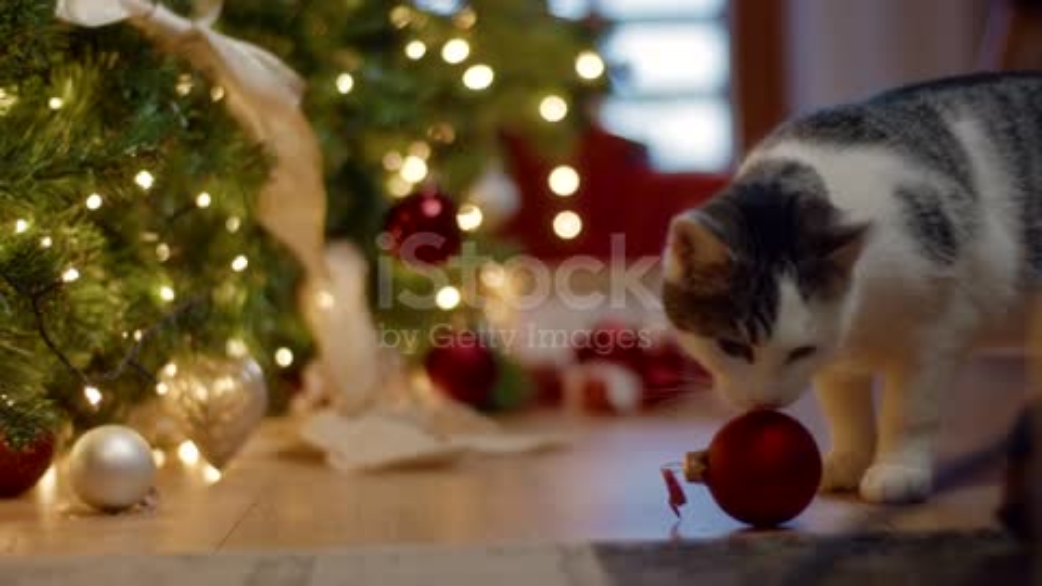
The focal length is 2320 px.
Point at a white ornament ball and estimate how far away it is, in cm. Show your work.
Location: (111, 467)
Opposite edges: (68, 469), (155, 467)
Apparent size = sqrt((155 - 68)^2 + (469 - 467)^2) = 87 px
True size ≈ 5.8 cm
Depth = focal length * true size / apparent size = 2320 * 5.8 / 87 = 154.7 cm
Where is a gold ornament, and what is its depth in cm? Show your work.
Location: (215, 402)
Opposite edges: (192, 359), (239, 448)
Apparent size = sqrt((239 - 192)^2 + (448 - 359)^2) = 101 px
True size ≈ 7.4 cm
Depth = focal length * true size / apparent size = 2320 * 7.4 / 101 = 170.0 cm
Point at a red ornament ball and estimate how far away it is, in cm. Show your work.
Location: (760, 467)
Opposite edges: (687, 467), (819, 469)
Apparent size = sqrt((819 - 687)^2 + (469 - 467)^2) = 132 px
True size ≈ 8.3 cm
Depth = focal length * true size / apparent size = 2320 * 8.3 / 132 = 145.9 cm
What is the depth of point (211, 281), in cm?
181.5
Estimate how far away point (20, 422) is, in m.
1.53
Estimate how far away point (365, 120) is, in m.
1.97
